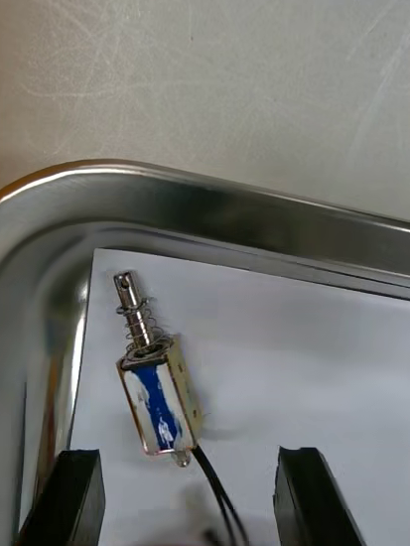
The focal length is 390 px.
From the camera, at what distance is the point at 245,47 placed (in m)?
0.098

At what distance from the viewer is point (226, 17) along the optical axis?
9.5cm

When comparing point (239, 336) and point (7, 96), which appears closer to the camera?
point (7, 96)

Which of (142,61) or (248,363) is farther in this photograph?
(248,363)

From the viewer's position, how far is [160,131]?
101 mm

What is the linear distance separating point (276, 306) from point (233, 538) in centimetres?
9.4

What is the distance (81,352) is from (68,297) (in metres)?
0.020

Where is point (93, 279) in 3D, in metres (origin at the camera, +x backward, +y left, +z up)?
(-0.108, 0.031, -0.002)

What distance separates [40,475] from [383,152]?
139mm

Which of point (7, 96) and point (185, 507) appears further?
point (185, 507)

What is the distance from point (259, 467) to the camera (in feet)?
0.441

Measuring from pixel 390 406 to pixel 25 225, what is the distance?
126mm

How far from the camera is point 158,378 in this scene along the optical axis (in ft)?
0.348

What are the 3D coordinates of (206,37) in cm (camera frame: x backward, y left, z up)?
(-9.6, 0.0, 5.8)

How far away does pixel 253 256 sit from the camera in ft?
0.351

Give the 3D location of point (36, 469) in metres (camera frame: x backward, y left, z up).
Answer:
(-0.114, 0.051, -0.059)

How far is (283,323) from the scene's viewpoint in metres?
0.119

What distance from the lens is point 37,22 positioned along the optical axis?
0.299 feet

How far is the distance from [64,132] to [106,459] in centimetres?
10.2

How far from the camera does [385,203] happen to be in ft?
0.372

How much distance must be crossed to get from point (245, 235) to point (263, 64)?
50 mm
